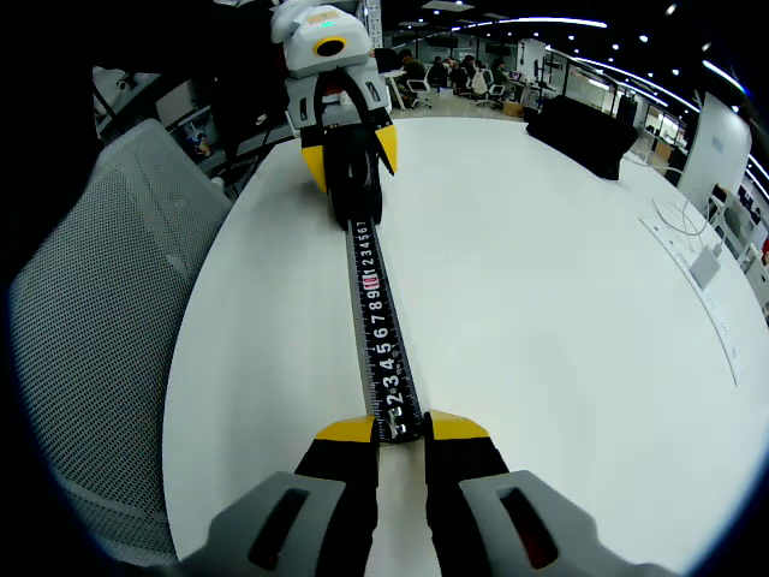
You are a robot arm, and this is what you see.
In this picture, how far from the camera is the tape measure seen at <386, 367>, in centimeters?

about 13.7 centimeters

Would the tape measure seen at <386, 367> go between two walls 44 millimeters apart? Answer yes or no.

yes

